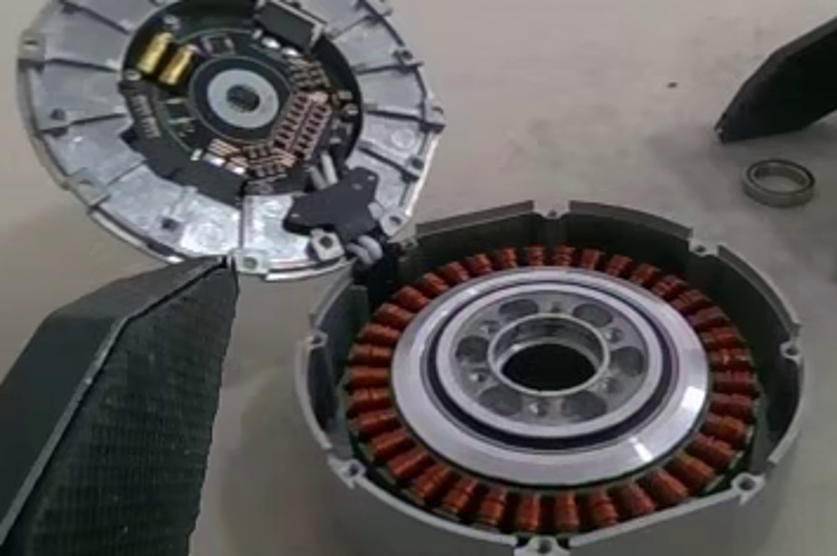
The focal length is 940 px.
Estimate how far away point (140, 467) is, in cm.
7.4
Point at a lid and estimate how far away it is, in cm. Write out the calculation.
Location: (234, 104)
Edge pixels: (49, 5), (414, 204)
Size in pixels = √((414 - 49)² + (204 - 5)²) = 416 px
Actual size ≈ 7.5 cm
Depth = focal length × actual size / size in pixels = 940 × 7.5 / 416 = 16.9 cm
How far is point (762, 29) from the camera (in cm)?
33.9
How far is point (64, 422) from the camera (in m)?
0.064
